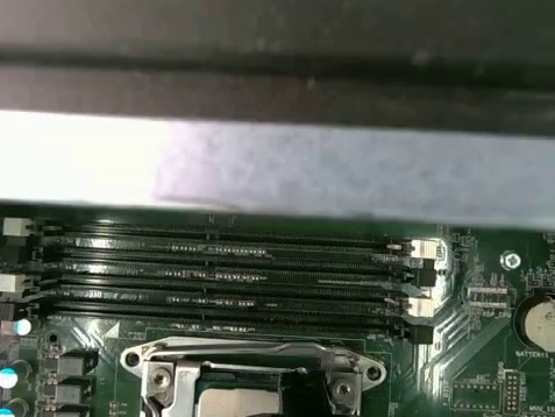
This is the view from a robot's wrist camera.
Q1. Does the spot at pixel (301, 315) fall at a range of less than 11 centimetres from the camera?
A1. no

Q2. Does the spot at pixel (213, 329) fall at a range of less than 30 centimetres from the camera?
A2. yes

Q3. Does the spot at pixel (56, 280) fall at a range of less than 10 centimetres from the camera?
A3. no

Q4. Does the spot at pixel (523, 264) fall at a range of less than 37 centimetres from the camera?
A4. yes

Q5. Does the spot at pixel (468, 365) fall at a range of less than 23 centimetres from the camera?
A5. yes

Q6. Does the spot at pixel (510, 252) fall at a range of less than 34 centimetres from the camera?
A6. yes

